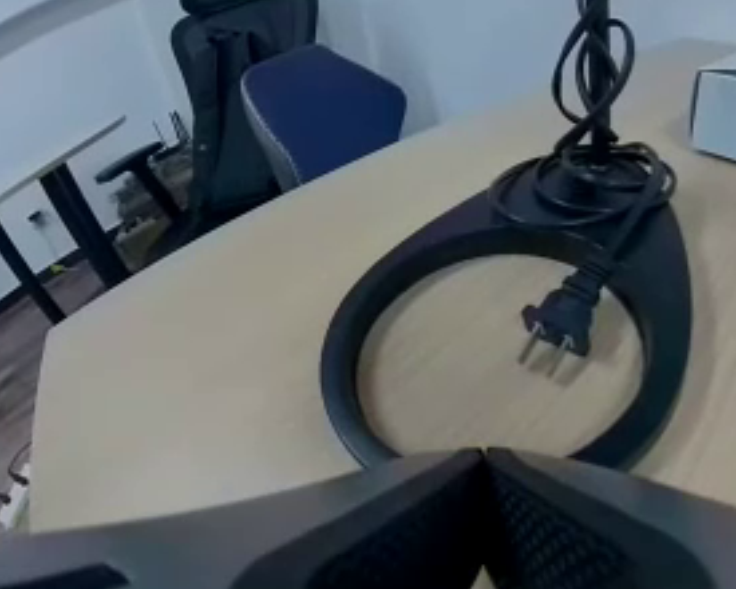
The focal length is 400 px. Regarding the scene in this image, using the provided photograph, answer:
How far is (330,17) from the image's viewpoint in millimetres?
1696

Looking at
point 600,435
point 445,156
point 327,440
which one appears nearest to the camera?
point 600,435

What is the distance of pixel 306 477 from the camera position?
0.487ft

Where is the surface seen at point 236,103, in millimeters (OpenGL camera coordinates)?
(-390, 523, -1099)

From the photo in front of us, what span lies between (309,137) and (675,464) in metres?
0.742

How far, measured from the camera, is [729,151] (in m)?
0.188

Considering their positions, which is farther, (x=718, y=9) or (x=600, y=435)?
(x=718, y=9)

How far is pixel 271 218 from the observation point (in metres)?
0.319

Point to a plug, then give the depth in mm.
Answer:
[555, 325], 135 mm

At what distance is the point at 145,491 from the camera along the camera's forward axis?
16.8 cm

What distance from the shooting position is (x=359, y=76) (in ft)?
2.835

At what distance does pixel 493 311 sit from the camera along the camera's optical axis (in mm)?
172

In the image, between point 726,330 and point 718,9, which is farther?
point 718,9

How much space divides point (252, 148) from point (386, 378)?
105.7cm

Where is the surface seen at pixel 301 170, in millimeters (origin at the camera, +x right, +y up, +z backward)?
(-118, 206, -680)

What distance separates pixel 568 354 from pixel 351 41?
6.217 feet

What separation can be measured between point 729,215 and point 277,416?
0.254 metres

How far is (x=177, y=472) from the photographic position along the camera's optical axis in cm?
17.0
